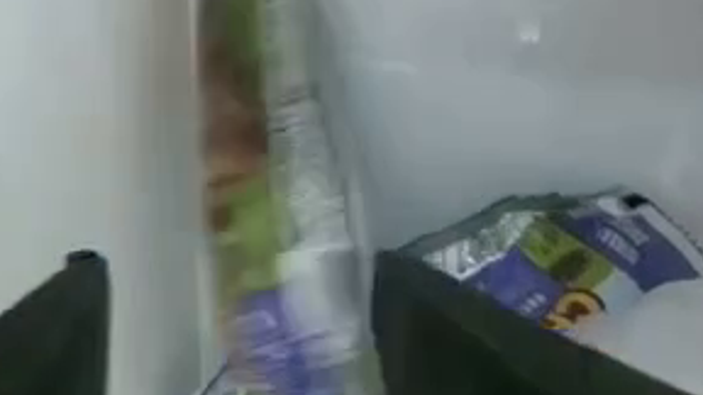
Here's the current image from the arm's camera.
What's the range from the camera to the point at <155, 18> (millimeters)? It's roughly 184 millimeters from the lens.
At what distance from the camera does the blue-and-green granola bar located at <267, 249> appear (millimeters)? I'd estimate 183 millimeters.
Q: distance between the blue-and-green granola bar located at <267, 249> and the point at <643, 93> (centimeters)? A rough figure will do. 9 centimeters
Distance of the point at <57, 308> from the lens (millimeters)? The depth is 82 millimeters.
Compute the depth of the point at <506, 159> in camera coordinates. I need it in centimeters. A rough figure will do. 19 centimeters, roughly.
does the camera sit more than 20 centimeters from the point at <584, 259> no
